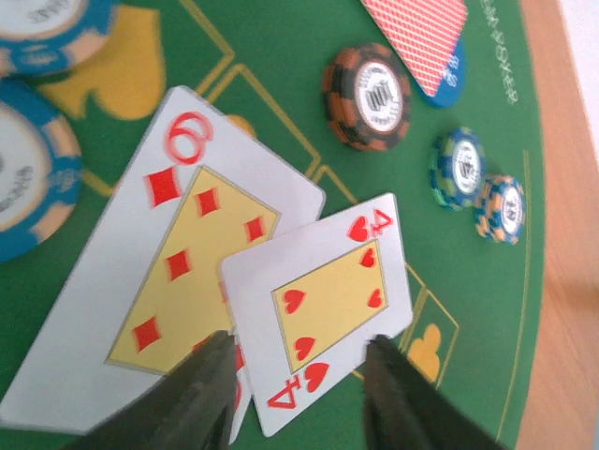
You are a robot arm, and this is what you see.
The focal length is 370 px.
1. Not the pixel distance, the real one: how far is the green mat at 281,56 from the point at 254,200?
49 millimetres
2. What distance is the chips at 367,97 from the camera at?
134 millimetres
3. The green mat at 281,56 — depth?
121 millimetres
